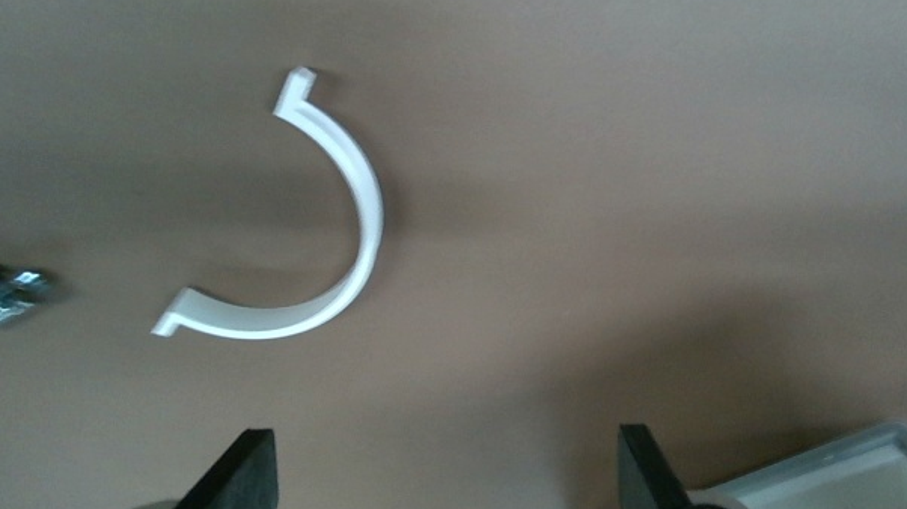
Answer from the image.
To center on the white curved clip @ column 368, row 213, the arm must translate left.
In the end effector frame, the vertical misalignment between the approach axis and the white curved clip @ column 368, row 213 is 5 cm up.
